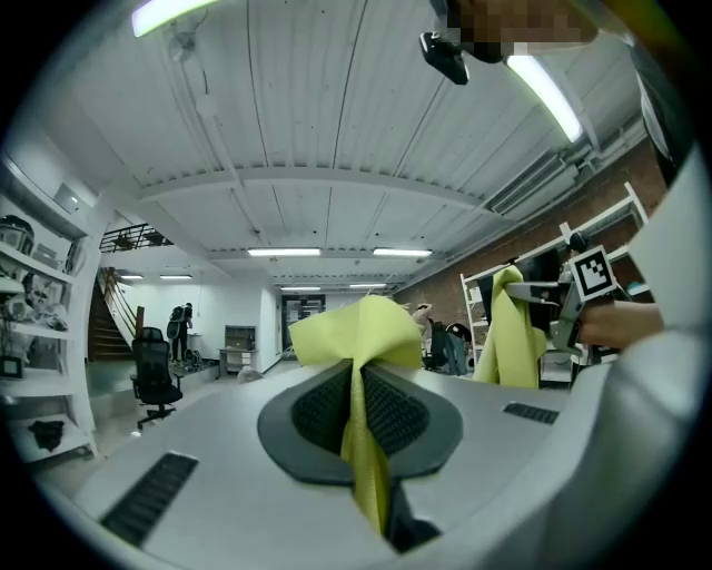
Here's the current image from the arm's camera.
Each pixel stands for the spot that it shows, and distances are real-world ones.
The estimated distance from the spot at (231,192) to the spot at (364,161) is 1.69 m.
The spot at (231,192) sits 1.74 m from the camera.
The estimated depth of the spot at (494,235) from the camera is 2.76 m.
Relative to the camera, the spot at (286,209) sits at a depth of 2.25 m.
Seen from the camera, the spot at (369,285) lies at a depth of 4.99 m.
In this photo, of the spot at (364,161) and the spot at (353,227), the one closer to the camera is the spot at (364,161).
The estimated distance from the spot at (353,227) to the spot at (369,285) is 2.46 m.
